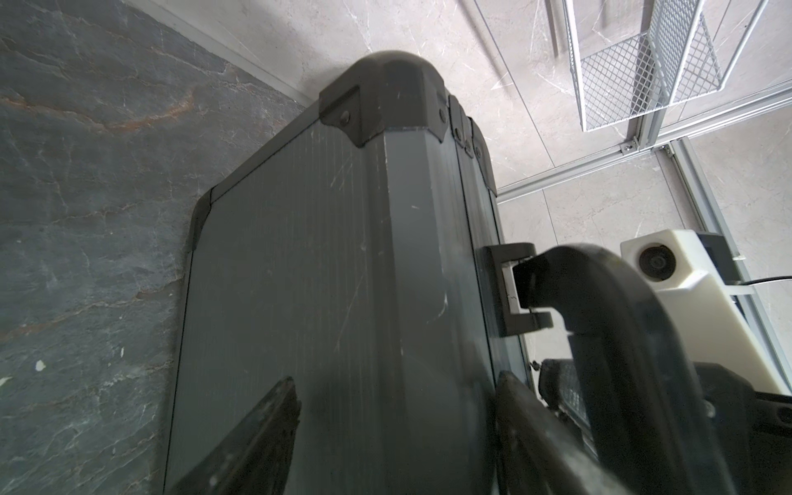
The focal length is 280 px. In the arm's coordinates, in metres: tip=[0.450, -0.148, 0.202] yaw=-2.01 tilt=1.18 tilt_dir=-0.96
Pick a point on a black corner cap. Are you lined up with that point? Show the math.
Black corner cap: pixel (389, 91)
Where the gripper would land if lowered straight down: (394, 395)
Offset right in the image ≈ -0.028 m
Offset up in the image ≈ 0.100 m
Image right, in the arm's axes = (cos(yaw), sin(yaw)) = (cos(-2.01), sin(-2.01)) = (-0.425, -0.905)
Image up, in the arm's axes = (-sin(yaw), cos(yaw)) = (0.905, -0.425)
Move = offset right · image right + offset up · image up = -0.028 · (-0.425, -0.905) + 0.100 · (0.905, -0.425) = (0.102, -0.017) m
Target = tip + move = (0.450, -0.148) + (0.102, -0.017) = (0.552, -0.165) m
Distance to move = √(0.102² + (-0.017)²) = 0.103 m
Lined up (within 0.02 m)? 0.103 ≥ 0.02, so no
